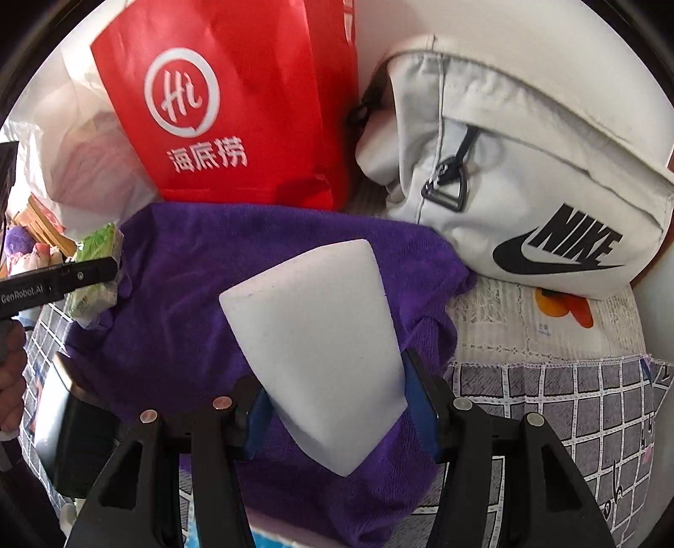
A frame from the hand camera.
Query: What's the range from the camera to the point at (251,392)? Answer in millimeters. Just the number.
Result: 81
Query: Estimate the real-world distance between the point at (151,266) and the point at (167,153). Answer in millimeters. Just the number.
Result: 125
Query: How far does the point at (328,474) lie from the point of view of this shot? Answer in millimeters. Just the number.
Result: 129
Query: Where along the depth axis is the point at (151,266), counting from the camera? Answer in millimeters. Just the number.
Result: 233
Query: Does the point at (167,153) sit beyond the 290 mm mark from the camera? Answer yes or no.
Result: No.
